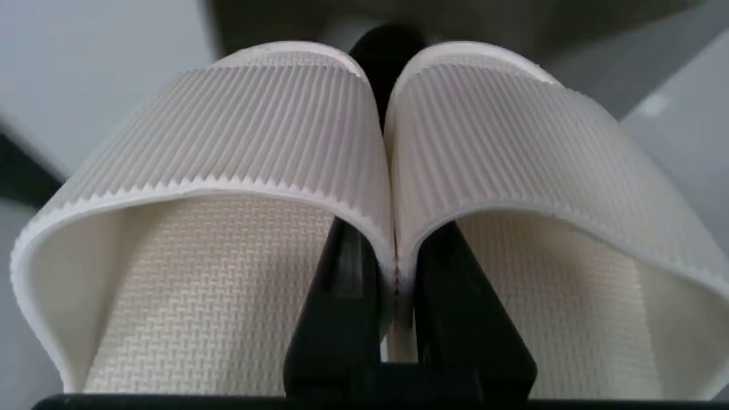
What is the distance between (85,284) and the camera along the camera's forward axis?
0.445 ft

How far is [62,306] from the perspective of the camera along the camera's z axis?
0.444ft

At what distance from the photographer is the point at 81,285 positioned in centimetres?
13.7

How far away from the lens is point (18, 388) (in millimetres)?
652
